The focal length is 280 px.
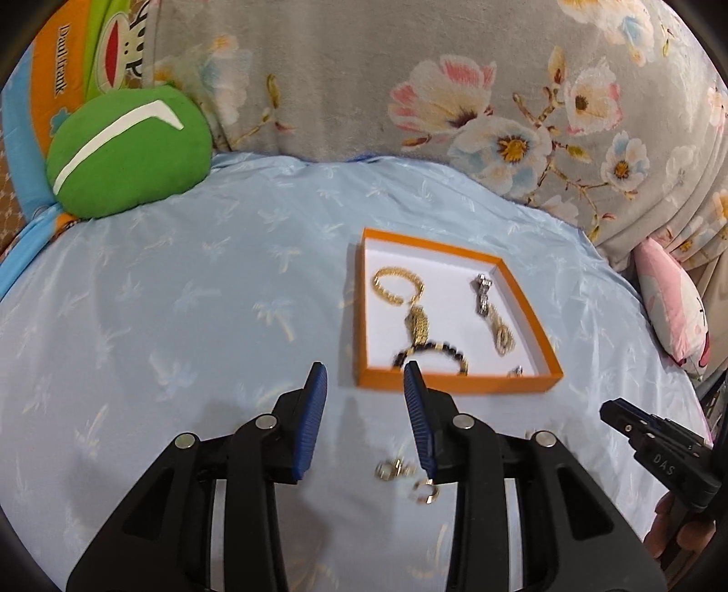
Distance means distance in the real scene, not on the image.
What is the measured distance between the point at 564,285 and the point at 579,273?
0.280 feet

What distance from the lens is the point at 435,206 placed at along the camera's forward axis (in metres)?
0.462

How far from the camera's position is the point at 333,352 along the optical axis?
0.777 ft

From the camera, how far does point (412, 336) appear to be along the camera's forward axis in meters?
0.268

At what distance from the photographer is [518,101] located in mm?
369

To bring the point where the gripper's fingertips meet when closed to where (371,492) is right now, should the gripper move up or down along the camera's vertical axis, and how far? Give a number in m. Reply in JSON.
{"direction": "down", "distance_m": 0.097}

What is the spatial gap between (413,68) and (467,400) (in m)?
0.504

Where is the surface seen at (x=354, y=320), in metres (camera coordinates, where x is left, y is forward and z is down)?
(0.009, 0.269, 0.024)

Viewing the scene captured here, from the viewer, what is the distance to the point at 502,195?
0.549 meters

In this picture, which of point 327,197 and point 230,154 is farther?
point 230,154

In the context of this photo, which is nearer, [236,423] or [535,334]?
[236,423]

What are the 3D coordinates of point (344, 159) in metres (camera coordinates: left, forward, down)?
(0.040, 0.525, -0.278)

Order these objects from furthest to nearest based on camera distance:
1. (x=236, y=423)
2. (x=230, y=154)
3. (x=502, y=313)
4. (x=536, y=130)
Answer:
1. (x=230, y=154)
2. (x=536, y=130)
3. (x=502, y=313)
4. (x=236, y=423)

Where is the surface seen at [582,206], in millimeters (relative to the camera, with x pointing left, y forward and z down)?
(-537, 509, -221)

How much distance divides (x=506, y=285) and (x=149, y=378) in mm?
421

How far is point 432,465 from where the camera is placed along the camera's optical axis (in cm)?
6.6

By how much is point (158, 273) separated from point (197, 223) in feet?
0.352

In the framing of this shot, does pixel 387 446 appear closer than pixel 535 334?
Yes

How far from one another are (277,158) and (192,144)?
176mm

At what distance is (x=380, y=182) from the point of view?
1.579 feet

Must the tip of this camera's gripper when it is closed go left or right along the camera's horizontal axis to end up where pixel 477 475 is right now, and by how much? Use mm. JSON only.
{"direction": "right", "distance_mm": 28}

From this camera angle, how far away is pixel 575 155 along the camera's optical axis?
0.419 meters

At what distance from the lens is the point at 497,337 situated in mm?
285

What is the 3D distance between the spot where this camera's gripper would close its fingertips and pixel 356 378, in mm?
97

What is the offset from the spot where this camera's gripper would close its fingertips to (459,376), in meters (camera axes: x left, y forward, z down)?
(-0.075, 0.074, 0.028)

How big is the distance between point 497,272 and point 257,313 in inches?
12.86

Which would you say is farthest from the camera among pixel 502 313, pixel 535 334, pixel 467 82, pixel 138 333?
pixel 467 82
